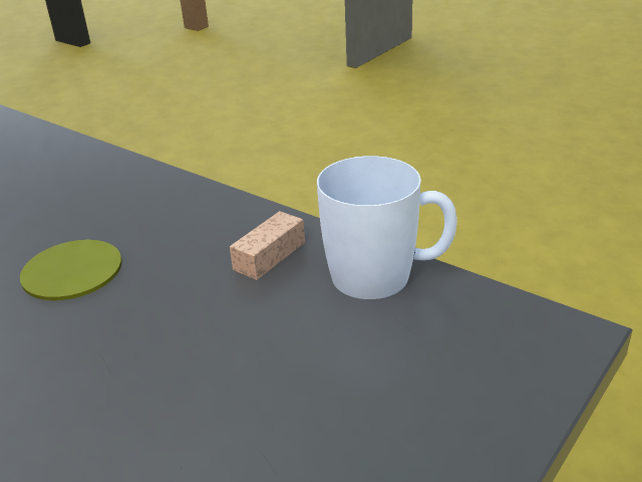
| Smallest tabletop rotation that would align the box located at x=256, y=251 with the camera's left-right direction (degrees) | 54 deg |
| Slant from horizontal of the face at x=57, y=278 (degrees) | 0 deg |
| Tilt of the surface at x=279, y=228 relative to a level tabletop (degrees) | 1 deg |
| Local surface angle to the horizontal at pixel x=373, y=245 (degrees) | 87 deg |
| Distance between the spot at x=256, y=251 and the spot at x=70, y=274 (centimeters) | 16.9 cm |
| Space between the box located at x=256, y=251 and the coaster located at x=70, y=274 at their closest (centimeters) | 10.3 cm |
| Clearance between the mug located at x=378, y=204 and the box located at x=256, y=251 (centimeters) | 4.1 cm |
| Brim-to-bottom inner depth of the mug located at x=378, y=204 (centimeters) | 9.0 cm |
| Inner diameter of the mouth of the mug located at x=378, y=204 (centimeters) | 8.0 cm |
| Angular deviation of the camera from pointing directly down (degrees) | 57 deg |
